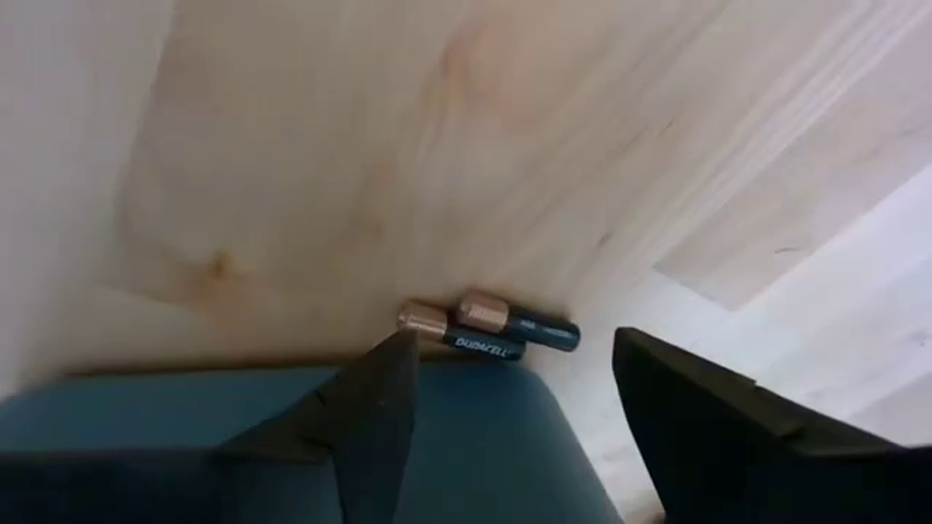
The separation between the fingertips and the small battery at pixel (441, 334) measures 4.2 centimeters.
